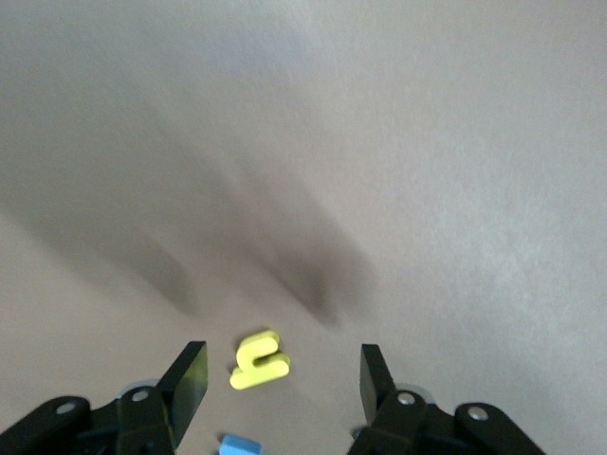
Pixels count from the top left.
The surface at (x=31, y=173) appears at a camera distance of eighteen centimetres.
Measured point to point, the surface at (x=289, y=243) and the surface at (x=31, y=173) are thirteen centimetres apart.
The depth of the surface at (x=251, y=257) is eighteen centimetres.
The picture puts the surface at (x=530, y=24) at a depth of fifteen centimetres.
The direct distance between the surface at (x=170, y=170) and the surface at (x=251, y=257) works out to six centimetres.
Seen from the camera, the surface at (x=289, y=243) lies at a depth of eighteen centimetres.
